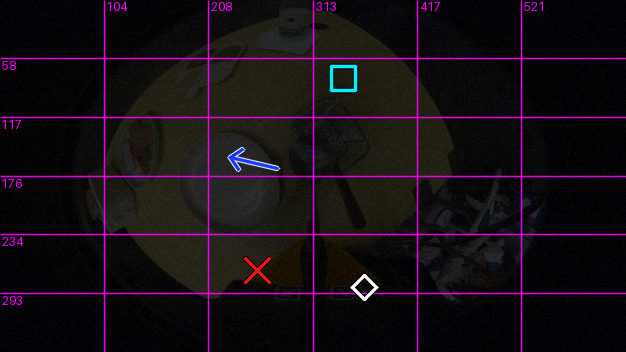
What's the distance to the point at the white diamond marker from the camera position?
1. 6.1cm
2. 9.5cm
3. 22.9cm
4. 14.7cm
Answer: 1.
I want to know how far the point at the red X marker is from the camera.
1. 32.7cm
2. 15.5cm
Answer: 1.
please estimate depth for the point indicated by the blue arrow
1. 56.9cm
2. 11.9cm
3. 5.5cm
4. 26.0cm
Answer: 4.
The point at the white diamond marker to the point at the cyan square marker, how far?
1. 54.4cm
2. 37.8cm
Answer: 2.
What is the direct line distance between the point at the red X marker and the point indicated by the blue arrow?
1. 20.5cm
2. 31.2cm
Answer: 2.
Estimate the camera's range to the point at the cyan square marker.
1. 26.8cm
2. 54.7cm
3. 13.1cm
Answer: 1.
